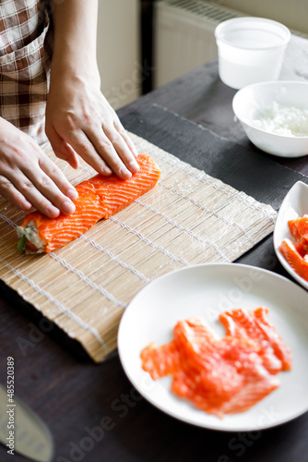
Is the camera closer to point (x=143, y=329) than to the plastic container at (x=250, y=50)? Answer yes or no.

yes

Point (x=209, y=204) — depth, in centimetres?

88.4cm

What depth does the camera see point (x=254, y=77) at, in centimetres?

106.4cm

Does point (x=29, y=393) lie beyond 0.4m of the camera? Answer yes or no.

yes

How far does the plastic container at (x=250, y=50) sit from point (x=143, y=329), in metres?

0.484m

